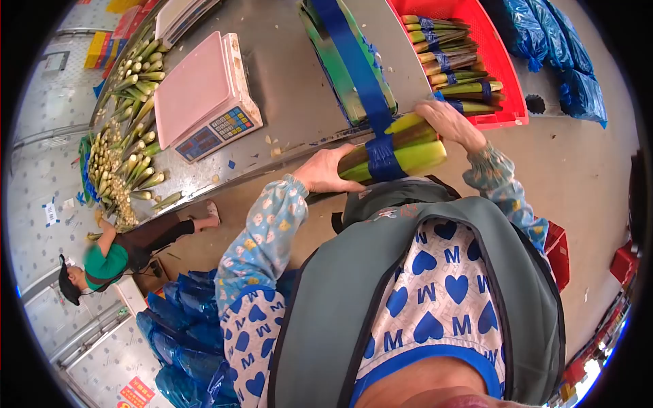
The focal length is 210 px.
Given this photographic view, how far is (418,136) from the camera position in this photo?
0.298 metres

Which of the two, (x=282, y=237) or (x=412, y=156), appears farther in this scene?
(x=282, y=237)

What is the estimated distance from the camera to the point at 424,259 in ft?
0.607

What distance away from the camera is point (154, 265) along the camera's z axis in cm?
203.3

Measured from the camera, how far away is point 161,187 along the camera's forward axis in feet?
2.236

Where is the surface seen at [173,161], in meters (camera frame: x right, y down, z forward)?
(-0.599, -0.157, 0.642)

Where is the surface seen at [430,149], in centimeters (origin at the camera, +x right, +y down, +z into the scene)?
(15.5, -7.8, 27.5)

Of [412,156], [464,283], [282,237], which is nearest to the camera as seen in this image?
[464,283]

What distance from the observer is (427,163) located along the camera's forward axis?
30.1 cm

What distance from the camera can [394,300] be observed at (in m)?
0.158

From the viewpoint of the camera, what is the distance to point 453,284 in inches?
5.92

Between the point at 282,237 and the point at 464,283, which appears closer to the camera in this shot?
the point at 464,283

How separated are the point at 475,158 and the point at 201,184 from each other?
0.759 metres

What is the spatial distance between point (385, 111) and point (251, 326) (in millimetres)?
390

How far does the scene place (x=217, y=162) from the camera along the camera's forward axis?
590 millimetres

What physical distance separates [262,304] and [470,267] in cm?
25.6

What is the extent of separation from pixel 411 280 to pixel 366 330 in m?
0.062

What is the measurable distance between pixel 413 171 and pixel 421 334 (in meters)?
0.259

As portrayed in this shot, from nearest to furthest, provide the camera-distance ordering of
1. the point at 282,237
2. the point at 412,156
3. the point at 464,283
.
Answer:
1. the point at 464,283
2. the point at 412,156
3. the point at 282,237

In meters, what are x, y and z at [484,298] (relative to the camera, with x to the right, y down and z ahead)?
(0.136, 0.084, 0.127)

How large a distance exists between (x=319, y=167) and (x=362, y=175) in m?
0.076

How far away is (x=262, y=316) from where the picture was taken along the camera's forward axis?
233 millimetres
